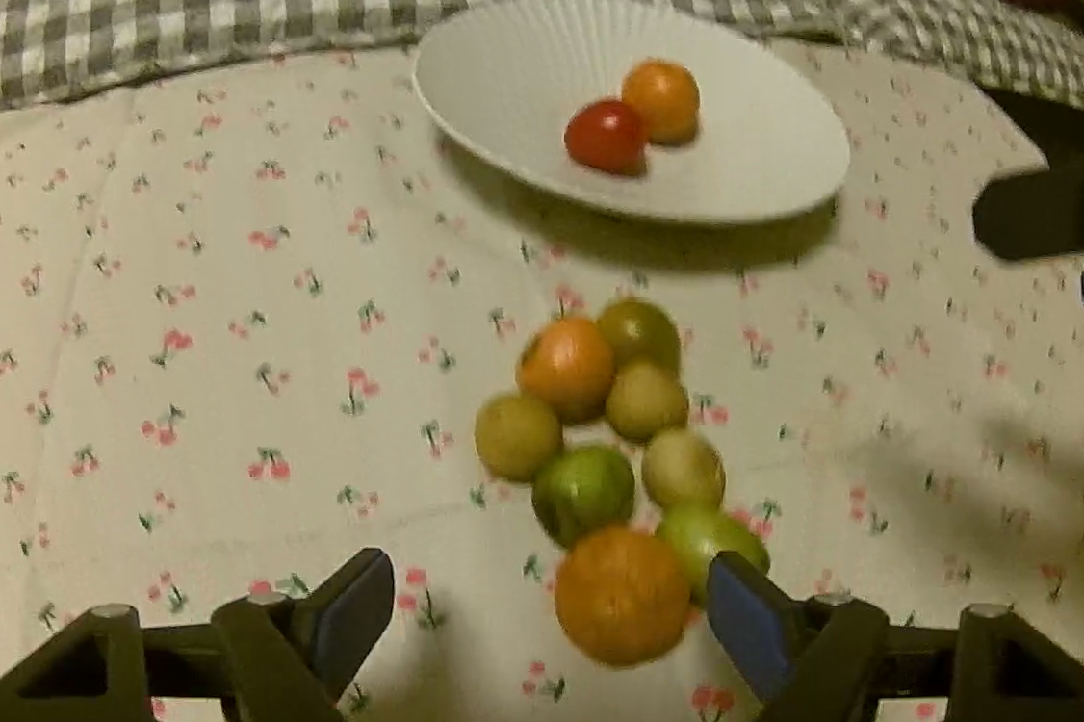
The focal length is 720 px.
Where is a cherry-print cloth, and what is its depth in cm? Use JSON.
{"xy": [172, 345], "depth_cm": 24.5}
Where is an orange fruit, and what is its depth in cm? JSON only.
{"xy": [621, 588], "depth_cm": 18.1}
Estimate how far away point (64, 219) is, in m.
0.277
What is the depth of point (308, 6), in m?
0.362
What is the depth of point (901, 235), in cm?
34.5
